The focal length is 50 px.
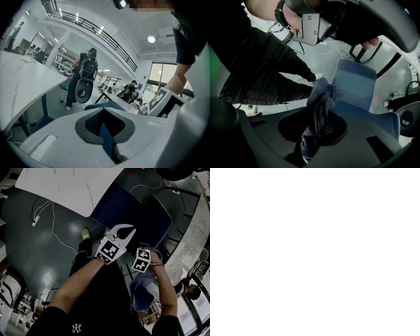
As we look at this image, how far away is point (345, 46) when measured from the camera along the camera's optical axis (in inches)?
33.93

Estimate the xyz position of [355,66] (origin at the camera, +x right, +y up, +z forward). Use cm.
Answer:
(36.3, 15.1, 37.3)

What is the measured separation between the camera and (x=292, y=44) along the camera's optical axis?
1.491m

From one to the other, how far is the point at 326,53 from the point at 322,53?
0.273ft

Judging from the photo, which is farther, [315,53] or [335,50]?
[315,53]

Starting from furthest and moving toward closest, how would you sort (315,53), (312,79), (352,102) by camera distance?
(315,53), (312,79), (352,102)

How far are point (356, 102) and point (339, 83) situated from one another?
0.672 feet

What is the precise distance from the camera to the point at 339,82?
401 millimetres

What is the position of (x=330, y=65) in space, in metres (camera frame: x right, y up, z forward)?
(0.296, 0.359, 0.900)

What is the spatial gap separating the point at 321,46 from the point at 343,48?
497mm

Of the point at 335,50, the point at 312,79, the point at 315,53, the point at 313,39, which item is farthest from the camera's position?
the point at 315,53

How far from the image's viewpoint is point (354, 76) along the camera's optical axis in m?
0.364

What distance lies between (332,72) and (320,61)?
359mm

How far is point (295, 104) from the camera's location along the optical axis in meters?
0.981

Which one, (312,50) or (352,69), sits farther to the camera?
(312,50)

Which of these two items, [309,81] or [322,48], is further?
[322,48]

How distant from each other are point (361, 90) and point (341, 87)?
0.170m

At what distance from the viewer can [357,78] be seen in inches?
13.85

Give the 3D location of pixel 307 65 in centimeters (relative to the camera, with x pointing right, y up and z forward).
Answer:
(-15.2, 41.7, 106.4)

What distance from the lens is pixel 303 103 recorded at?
0.932 meters

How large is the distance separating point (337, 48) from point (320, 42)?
1.512 feet

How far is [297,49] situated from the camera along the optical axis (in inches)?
52.03

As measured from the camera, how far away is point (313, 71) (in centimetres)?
99.1
